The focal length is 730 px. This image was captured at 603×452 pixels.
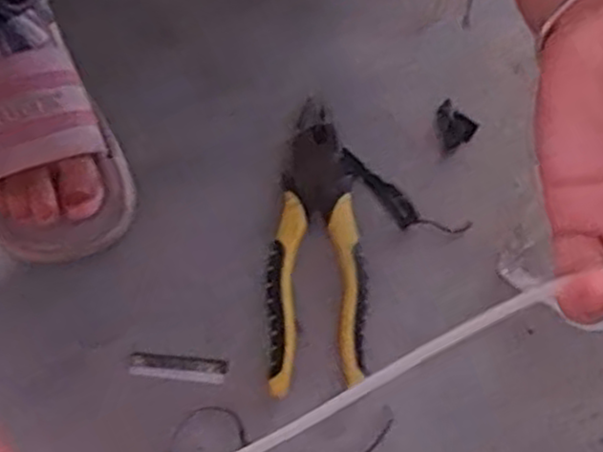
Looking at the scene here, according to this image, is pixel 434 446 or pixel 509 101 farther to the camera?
pixel 509 101

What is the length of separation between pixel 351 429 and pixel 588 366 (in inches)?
6.10

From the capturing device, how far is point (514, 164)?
1.573 ft

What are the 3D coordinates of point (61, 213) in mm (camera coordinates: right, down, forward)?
(-145, -7, 449)

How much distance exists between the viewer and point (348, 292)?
1.462 ft

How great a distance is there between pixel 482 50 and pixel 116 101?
25.6 cm

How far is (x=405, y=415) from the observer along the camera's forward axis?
1.438 feet

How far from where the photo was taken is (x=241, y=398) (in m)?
0.44

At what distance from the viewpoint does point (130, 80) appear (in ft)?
1.63

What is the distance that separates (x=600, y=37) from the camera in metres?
0.23

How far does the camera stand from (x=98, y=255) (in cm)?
47.2

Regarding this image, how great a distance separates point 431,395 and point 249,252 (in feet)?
0.47

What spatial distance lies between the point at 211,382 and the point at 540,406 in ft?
0.66

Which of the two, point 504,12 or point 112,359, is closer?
point 112,359

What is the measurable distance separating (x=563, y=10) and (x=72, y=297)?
34.0 cm

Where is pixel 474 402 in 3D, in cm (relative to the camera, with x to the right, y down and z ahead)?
(10.6, 10.9, 44.7)

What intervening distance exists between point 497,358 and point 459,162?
132 millimetres

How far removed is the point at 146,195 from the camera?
0.48 metres

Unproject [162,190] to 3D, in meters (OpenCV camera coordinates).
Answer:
(-0.090, -0.023, 0.482)

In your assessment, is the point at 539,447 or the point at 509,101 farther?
the point at 509,101

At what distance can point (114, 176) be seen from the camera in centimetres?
46.1
